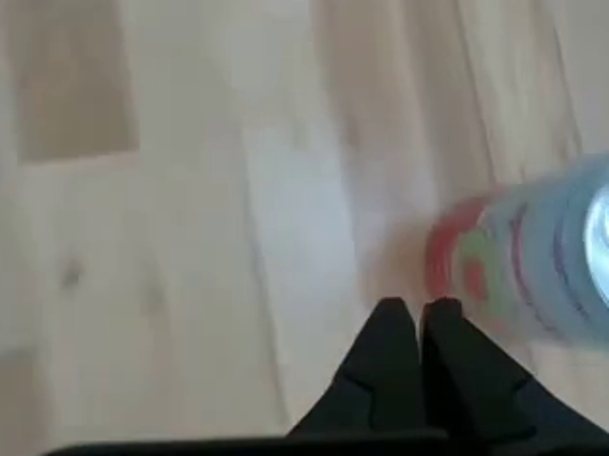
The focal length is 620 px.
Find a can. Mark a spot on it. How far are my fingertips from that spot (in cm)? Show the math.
Where the fingertips would meet: pixel (421, 326), depth ≈ 10.9 cm
Can: pixel (586, 257), depth ≈ 18.3 cm
Forward = object depth - fingertip depth = 18.3 - 10.9 = 7.4 cm
Right of the fingertips ≈ 5.6 cm
Down from the fingertips ≈ -0.7 cm
Straight-line distance = sqrt(forward^2 + right^2 + down^2) = sqrt(7.4^2 + 5.6^2 + (-0.7)^2) = 9.3 cm
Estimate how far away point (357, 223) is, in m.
0.28
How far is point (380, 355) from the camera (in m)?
0.08
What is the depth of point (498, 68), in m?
0.31
